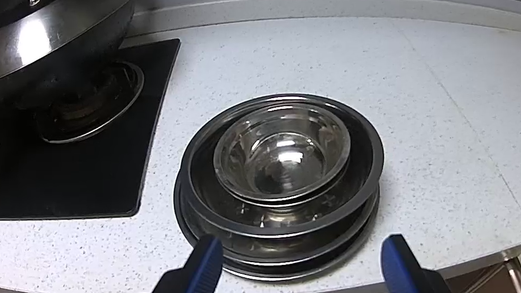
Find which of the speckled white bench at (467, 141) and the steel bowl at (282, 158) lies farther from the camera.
The speckled white bench.

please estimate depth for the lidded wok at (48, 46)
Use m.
0.267 meters.

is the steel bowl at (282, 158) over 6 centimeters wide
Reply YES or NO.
YES.

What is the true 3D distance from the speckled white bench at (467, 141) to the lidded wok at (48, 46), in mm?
533 millimeters.

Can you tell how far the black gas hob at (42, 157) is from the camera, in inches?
13.8 inches.

